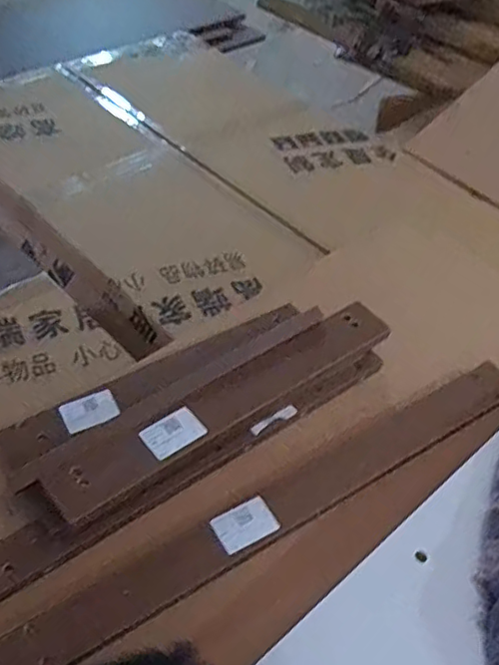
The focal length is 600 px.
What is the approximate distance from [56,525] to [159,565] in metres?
0.105

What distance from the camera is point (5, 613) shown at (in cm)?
51.3

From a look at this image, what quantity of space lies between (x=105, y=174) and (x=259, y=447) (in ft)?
1.922

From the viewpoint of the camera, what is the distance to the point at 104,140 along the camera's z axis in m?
1.028

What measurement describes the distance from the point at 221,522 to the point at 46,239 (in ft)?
1.875

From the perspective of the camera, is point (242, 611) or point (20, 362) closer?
point (242, 611)

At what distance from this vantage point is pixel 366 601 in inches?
20.23

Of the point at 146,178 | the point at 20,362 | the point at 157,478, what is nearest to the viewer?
the point at 157,478

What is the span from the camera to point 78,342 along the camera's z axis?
76.8 cm

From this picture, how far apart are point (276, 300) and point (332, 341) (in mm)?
162

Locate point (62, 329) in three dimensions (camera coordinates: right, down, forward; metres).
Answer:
(-0.245, -0.002, 0.782)

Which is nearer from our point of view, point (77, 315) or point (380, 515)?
point (380, 515)

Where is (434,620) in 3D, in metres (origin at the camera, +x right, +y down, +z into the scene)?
(0.161, 0.251, 0.507)

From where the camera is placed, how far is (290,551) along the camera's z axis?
58.6 cm

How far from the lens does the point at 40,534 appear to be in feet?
1.808

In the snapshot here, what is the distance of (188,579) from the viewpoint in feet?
1.807

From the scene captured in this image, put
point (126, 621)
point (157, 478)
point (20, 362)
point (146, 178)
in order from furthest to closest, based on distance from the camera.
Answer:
1. point (146, 178)
2. point (20, 362)
3. point (157, 478)
4. point (126, 621)

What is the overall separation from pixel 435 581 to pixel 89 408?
397mm

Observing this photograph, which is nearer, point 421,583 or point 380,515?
point 421,583

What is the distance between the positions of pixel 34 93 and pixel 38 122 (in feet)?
0.401

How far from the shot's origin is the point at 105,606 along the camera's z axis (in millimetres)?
522

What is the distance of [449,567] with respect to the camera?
0.541 m

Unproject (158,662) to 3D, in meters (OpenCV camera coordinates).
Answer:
(-0.068, 0.246, 0.420)
